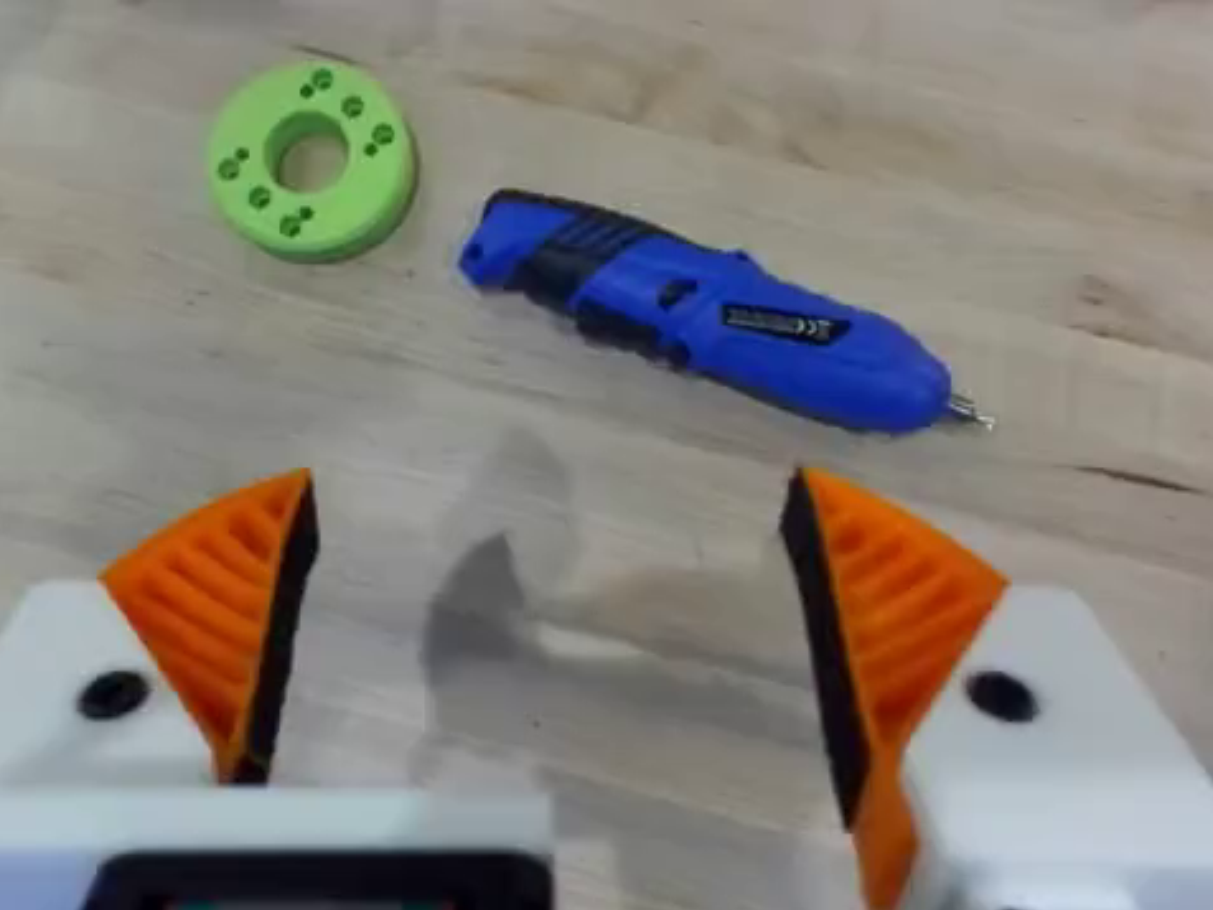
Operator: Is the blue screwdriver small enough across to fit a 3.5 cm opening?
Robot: No
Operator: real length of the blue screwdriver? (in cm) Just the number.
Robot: 22.7
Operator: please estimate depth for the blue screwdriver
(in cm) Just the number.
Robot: 36.8
